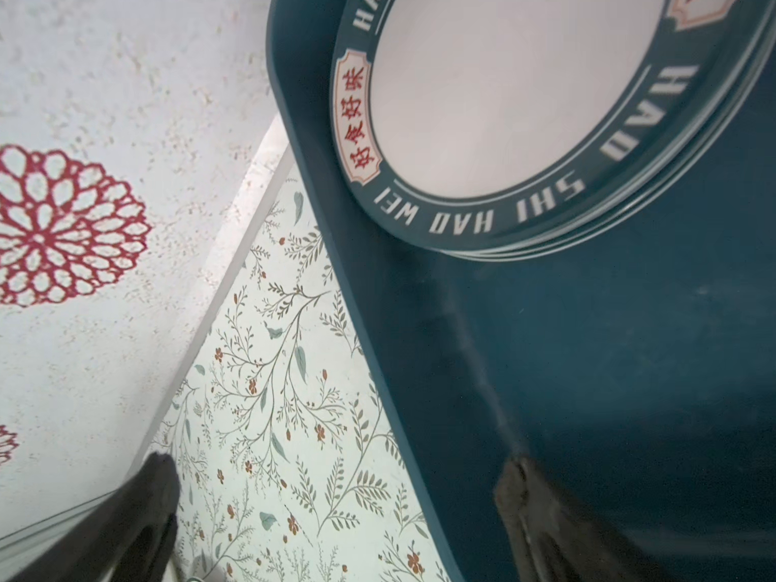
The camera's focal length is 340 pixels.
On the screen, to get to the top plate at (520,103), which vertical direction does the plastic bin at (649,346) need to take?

Up.

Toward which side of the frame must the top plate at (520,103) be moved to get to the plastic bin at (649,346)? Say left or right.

Right.

